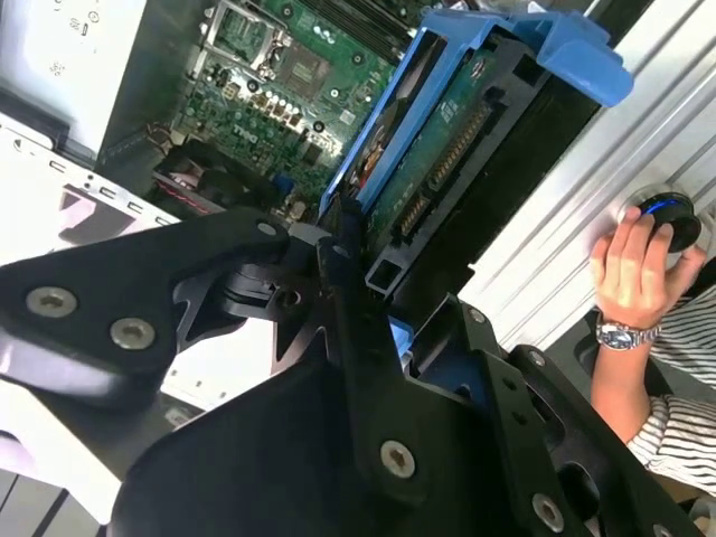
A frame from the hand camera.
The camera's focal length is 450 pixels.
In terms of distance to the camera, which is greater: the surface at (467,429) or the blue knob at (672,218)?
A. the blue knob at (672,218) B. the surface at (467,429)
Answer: A.
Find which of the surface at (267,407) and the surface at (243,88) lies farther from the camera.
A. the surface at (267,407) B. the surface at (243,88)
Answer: B.
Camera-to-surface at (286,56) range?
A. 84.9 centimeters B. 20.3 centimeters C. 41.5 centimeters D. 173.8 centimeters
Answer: C.
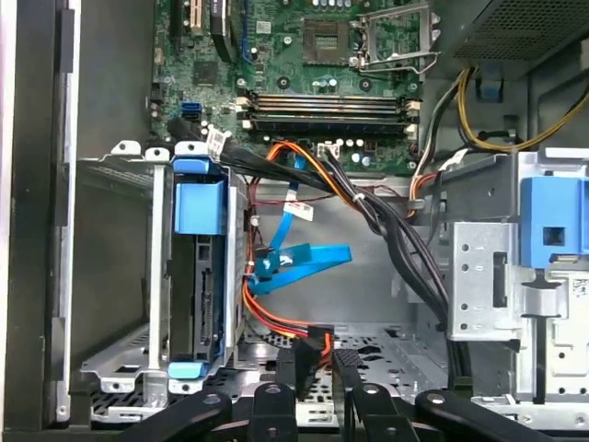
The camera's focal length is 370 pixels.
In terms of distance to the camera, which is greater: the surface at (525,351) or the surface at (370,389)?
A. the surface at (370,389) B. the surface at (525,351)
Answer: B.
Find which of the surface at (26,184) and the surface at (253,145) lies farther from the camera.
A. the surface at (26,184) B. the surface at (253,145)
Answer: B.
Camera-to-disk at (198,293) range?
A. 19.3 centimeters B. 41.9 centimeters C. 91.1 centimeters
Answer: A.
